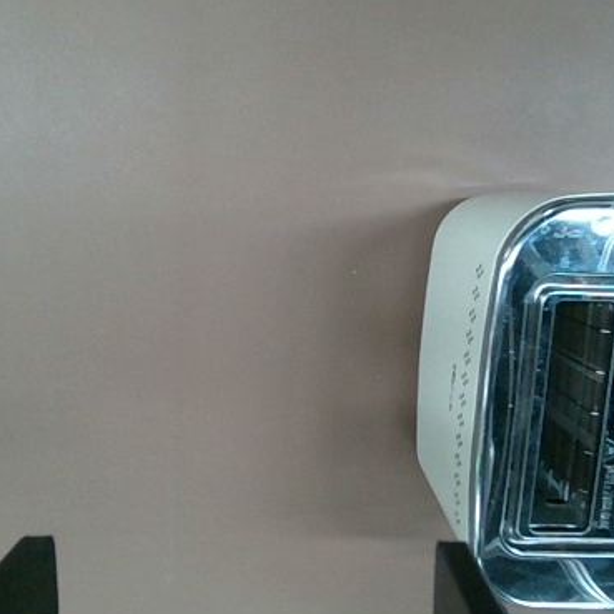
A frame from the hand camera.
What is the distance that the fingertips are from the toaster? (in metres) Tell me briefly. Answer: The toaster lies roughly 0.285 meters from the fingertips.
